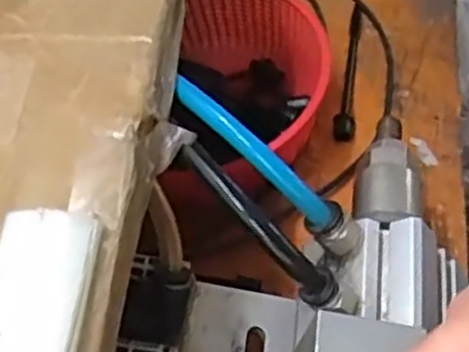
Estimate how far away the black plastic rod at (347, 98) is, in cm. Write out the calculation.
Endpoints: (352, 8), (343, 143)
True size ~ 7.6 cm
Size in pixels = sqrt((352 - 343)**2 + (143 - 8)**2) = 135 px
Focal length ~ 770 px
Distance from the camera = focal length * true size / size in pixels = 770 * 7.6 / 135 = 43.3 cm
